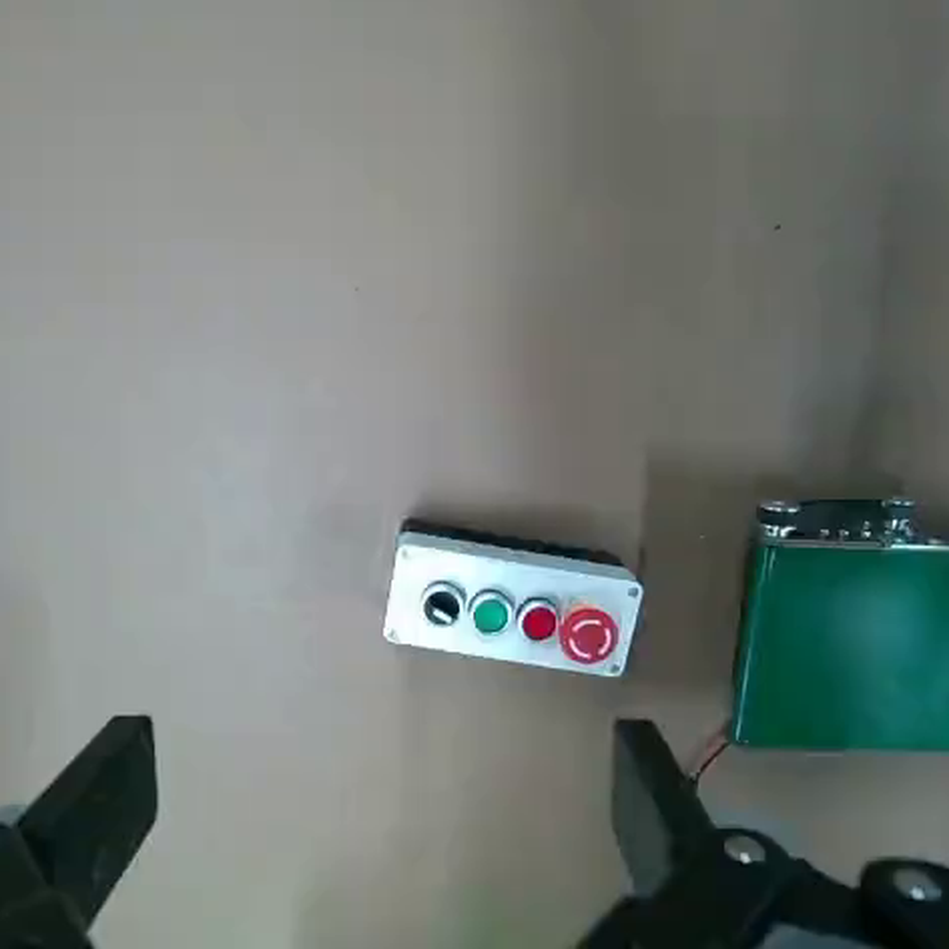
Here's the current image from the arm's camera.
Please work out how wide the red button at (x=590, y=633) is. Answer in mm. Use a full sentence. To grasp the red button at (x=590, y=633), the gripper must open about 37 mm.
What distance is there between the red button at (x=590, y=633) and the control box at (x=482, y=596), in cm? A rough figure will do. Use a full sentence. A straight line from the red button at (x=590, y=633) to the control box at (x=482, y=596) would be 8 cm long.
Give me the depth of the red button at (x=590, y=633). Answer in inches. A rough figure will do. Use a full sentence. The distance between the lens and the red button at (x=590, y=633) is 20 in.
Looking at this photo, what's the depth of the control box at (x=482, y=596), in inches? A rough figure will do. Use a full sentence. Measured from the camera, the control box at (x=482, y=596) is 21 in away.
